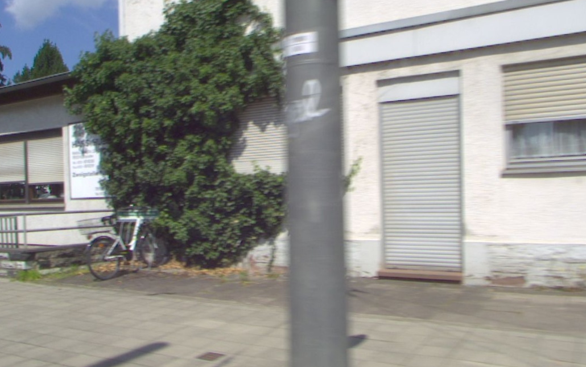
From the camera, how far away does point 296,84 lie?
3.34 meters

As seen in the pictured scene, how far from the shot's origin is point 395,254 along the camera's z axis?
8065 mm

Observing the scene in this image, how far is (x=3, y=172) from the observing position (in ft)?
40.6

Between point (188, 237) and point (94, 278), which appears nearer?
point (94, 278)

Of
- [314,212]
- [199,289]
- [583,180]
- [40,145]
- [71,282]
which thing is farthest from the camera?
[40,145]

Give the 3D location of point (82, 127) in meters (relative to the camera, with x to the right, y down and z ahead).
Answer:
(-4.21, -1.07, 10.98)

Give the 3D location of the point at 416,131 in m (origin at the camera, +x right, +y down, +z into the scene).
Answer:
(1.71, -0.69, 7.93)

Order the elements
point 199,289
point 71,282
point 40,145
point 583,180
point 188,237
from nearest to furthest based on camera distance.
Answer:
point 583,180 < point 199,289 < point 71,282 < point 188,237 < point 40,145

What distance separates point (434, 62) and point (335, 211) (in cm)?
502

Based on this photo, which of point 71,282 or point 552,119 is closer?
point 552,119

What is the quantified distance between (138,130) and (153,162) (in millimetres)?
595

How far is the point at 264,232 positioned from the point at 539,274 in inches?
157

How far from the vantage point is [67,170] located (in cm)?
1120

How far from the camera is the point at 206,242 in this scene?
9105mm

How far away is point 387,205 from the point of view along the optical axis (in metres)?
8.12

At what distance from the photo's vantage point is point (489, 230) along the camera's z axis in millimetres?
7408

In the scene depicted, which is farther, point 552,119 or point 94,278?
point 94,278

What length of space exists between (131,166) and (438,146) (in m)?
5.22

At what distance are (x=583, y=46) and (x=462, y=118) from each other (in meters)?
1.57

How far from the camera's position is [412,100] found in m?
7.96

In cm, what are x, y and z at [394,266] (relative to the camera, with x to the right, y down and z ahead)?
(145, 115, 806)

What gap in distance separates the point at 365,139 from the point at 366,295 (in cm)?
229

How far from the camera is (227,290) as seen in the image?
25.0 ft
